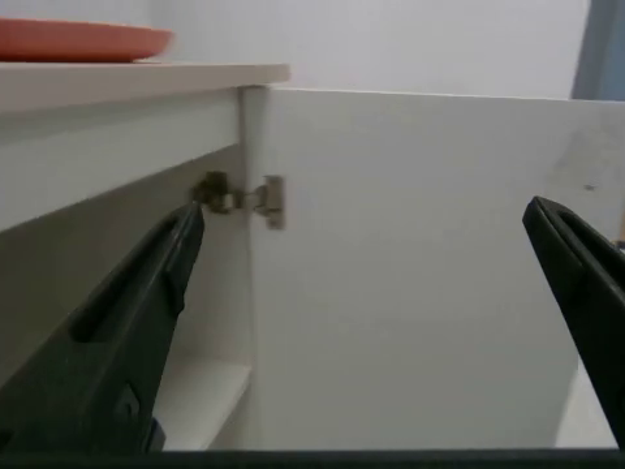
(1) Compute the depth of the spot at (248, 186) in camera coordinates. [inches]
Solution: about 18.7 in
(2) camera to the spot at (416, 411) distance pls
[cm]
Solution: about 54.6 cm
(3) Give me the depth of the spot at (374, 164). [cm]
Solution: about 45.4 cm
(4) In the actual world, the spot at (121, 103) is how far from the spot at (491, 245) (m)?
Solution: about 0.380 m
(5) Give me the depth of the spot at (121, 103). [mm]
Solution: about 274 mm
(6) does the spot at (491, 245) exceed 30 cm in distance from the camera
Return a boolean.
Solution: true
